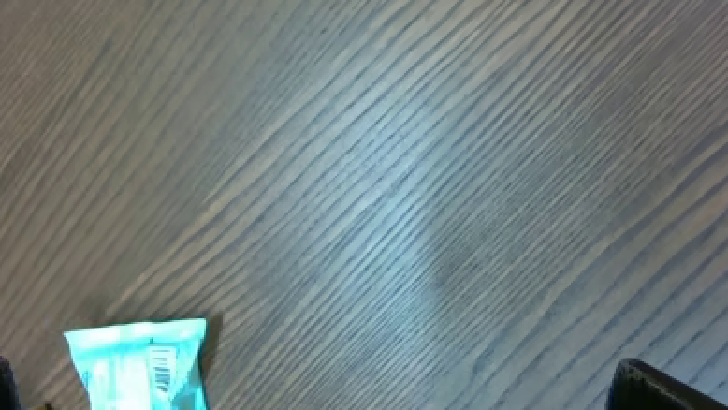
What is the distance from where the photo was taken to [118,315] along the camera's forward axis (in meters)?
0.362

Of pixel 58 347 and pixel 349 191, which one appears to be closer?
pixel 349 191

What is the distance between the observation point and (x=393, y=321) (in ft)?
1.075

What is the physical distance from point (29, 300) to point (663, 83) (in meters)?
0.386

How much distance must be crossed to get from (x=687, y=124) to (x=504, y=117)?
8.3cm

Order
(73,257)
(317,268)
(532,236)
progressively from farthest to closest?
1. (73,257)
2. (317,268)
3. (532,236)

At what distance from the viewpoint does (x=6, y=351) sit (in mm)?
380

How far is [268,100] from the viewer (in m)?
0.341

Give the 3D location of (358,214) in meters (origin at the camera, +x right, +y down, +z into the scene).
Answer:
(-0.004, 0.005, 0.331)

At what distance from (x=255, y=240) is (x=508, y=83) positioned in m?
0.161

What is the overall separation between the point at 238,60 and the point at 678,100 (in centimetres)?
22.9

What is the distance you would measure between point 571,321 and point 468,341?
0.051m

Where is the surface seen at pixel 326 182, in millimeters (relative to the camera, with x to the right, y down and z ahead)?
(-21, -13, 334)

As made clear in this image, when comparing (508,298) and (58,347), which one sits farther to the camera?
(58,347)

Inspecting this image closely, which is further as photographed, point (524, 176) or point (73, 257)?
point (73, 257)

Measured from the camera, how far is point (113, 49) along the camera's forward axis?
1.186ft

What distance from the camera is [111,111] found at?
1.188 ft

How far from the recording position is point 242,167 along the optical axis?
0.344 m

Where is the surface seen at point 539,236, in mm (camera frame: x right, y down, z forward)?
(87, 15, 312)

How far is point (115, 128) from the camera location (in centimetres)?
36.2

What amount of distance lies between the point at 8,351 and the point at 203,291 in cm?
14.7

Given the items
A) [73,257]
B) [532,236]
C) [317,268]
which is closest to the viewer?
[532,236]

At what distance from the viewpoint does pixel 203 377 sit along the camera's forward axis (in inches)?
13.80
